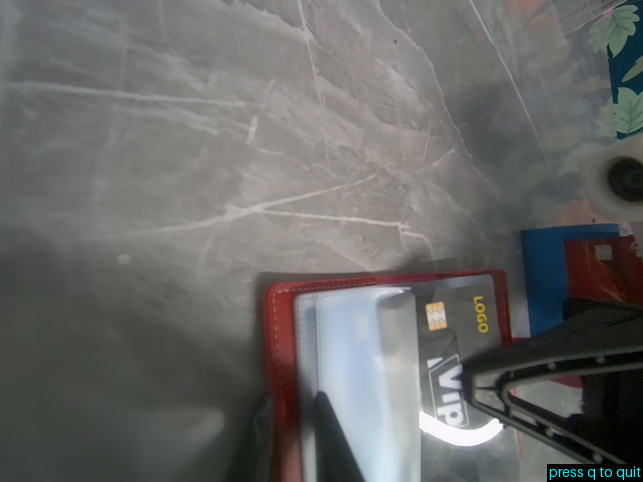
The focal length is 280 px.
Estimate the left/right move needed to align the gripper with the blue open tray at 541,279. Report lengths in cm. right: 18.4
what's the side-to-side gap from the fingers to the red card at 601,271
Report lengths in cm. right: 21.4
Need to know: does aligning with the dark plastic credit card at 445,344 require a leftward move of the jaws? no
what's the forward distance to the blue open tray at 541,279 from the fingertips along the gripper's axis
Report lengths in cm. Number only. 11.6
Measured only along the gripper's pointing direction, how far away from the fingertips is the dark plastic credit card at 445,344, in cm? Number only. 3.0
